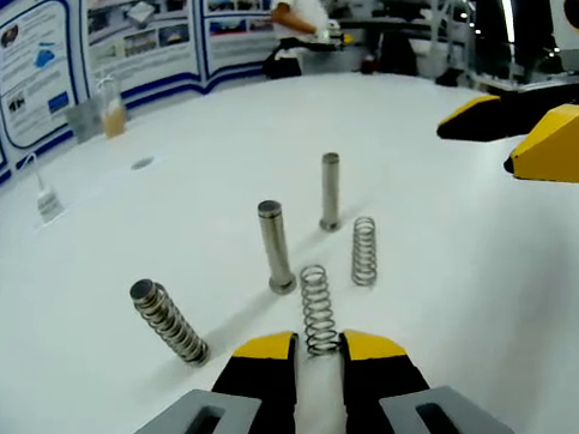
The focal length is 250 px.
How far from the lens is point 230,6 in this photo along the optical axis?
1.64 m

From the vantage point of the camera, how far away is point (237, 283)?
157 millimetres

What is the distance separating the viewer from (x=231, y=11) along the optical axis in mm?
1672

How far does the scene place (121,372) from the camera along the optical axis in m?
0.10

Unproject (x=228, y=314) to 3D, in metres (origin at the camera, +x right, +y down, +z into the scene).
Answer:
(-0.036, 0.057, 0.138)

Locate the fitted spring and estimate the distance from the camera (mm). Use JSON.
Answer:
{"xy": [172, 327], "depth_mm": 95}

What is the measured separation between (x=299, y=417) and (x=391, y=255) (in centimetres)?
11.9

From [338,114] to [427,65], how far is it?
1.98 m

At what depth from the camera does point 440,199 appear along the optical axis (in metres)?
0.21

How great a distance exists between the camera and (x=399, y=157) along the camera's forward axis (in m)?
0.29

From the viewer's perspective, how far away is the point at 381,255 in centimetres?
16.4

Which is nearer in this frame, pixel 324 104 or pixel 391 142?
pixel 391 142

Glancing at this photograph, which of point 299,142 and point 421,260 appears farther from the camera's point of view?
point 299,142

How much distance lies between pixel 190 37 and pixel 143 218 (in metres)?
2.12

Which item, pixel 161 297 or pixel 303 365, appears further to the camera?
pixel 303 365

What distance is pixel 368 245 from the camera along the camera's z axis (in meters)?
0.16

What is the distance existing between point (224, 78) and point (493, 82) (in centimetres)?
505.1

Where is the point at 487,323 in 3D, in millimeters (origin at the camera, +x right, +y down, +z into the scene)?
(114, 64, 106)
